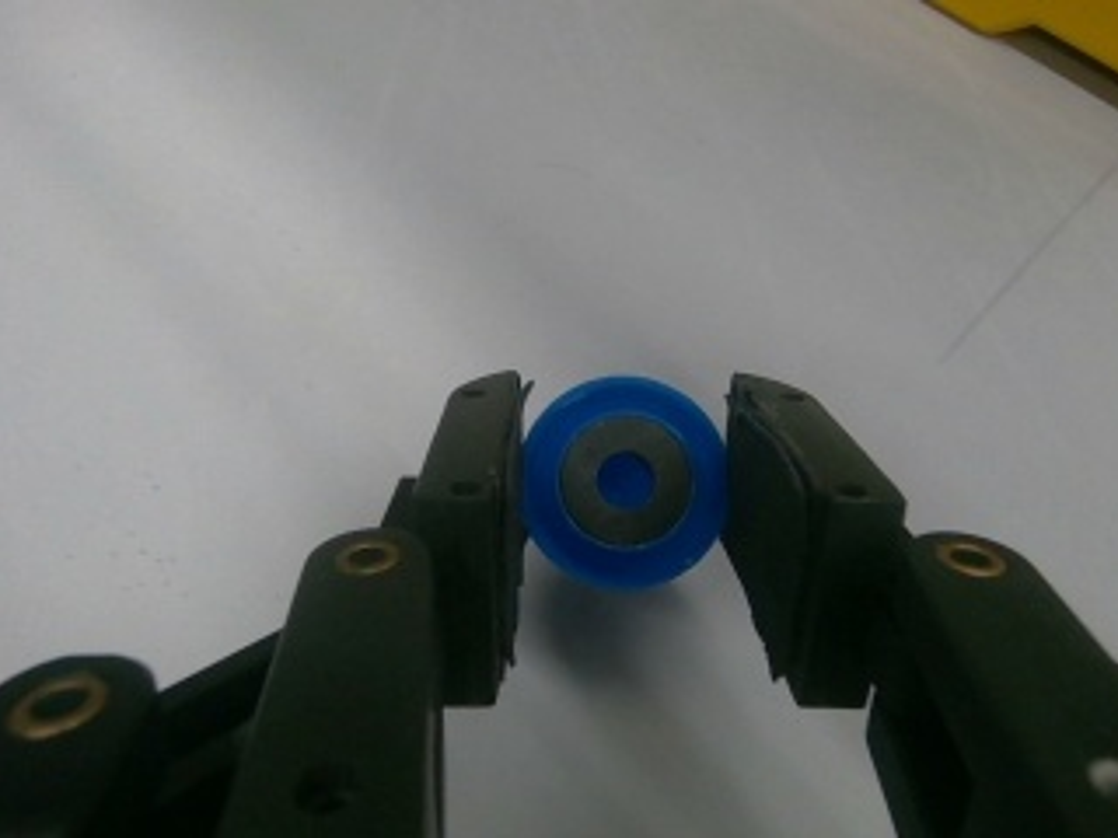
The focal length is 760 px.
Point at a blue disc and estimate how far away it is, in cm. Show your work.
Location: (623, 448)
Endpoints: (625, 378), (625, 588)
Apparent span = 588 - 378 = 210 px
True span ≈ 2.4 cm
Distance = focal length · true span / apparent span = 760 · 2.4 / 210 = 8.7 cm
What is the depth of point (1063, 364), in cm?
14.7
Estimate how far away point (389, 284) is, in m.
0.144
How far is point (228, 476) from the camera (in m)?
0.124
